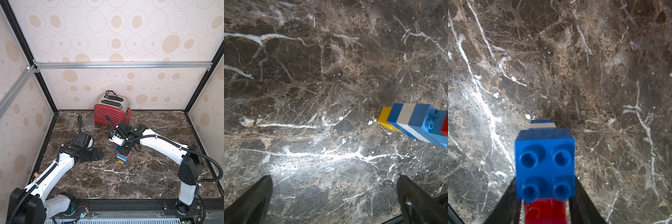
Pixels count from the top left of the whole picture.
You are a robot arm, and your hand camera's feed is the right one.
Robot, how far up or down in your own frame do you need to shift to line up with the blue block @ (544, 166)?
Answer:
The TCP, moving up or down in the tool frame to center on the blue block @ (544, 166), needs to go 35 mm up.
